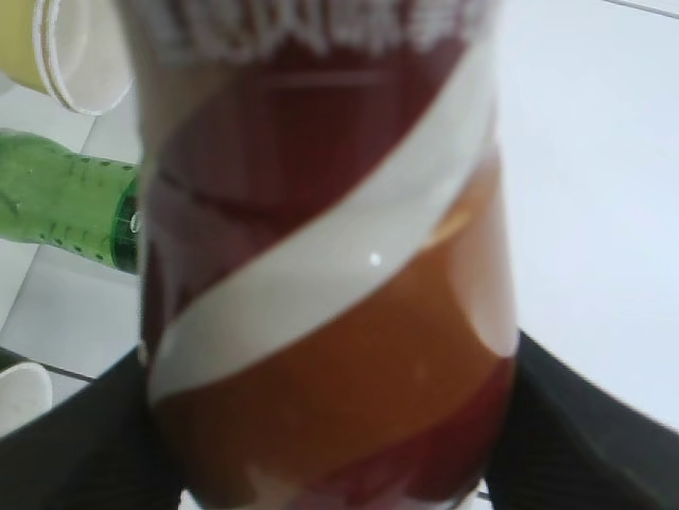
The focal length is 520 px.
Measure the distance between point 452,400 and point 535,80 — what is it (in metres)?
0.508

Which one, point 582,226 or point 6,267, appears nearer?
point 6,267

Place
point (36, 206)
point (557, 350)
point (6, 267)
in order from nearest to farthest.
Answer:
point (36, 206) → point (6, 267) → point (557, 350)

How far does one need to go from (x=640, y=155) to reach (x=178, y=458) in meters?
0.552

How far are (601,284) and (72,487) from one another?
53.3cm

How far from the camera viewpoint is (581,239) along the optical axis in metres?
0.513

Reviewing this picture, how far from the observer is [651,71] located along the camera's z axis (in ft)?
1.704

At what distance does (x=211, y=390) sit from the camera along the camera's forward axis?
6.8cm

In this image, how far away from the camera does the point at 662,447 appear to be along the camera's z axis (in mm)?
66

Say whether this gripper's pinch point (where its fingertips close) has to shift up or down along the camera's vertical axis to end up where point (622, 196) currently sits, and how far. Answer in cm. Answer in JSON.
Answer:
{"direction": "up", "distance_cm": 6.4}

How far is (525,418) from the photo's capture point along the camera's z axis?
0.084 m

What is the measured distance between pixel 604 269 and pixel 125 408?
52.0 cm

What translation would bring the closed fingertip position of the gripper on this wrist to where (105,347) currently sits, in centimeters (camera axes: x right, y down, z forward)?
(-17.7, 5.9, 27.5)

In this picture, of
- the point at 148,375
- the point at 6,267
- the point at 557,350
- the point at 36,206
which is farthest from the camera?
the point at 557,350

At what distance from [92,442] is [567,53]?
1.839 ft

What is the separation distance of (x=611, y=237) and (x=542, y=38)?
0.682 feet

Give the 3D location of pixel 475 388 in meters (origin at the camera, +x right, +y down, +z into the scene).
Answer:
(0.019, 0.022, 0.075)

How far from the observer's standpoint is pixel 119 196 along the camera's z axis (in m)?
0.264

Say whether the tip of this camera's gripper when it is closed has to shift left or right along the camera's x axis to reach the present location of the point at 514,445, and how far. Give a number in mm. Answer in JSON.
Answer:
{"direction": "right", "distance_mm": 30}

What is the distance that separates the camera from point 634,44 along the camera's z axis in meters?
0.521

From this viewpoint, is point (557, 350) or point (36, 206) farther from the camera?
point (557, 350)

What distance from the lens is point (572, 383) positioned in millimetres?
84

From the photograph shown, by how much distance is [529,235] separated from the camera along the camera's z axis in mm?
514

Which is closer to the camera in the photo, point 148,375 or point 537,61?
point 148,375

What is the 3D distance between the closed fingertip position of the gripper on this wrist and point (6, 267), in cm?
33.0

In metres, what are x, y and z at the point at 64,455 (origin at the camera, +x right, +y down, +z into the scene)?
(-0.035, 0.028, 0.067)

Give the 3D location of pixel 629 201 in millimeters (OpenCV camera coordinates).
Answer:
(282, -34, 515)
